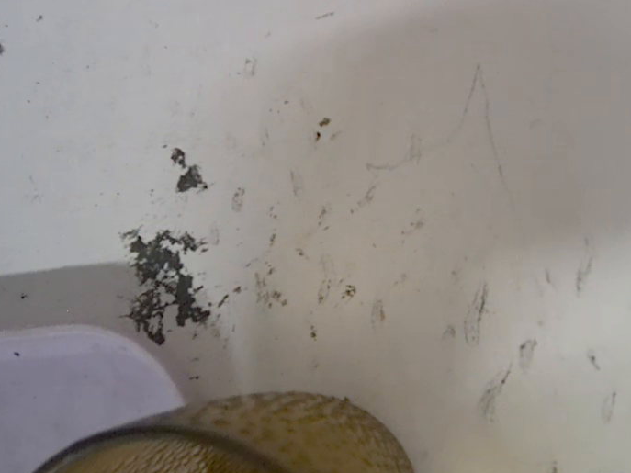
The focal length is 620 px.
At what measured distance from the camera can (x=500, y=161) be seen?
0.152 meters

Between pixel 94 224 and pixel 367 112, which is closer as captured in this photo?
pixel 367 112

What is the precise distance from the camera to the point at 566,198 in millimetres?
147

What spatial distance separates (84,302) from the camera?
0.190m

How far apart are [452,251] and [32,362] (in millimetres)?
126

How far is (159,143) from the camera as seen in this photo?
0.183 m

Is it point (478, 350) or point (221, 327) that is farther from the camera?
point (221, 327)

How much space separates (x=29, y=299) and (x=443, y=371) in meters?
0.123

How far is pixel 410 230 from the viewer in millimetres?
160

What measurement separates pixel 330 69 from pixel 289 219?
1.53 inches

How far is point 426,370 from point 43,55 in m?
0.140

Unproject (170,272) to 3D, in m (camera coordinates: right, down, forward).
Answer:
(-0.039, 0.010, 0.182)

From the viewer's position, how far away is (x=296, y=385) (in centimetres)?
17.0

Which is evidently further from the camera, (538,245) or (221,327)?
(221,327)

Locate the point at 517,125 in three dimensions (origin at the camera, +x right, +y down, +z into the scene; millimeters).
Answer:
(51, -26, 151)

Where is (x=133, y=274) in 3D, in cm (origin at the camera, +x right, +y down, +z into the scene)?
(-5.0, 1.0, 18.6)

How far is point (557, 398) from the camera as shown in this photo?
0.147 metres

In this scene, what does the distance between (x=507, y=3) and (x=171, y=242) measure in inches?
4.28

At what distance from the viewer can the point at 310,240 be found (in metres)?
0.169

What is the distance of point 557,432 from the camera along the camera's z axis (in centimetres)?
14.7

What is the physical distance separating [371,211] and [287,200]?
0.078ft
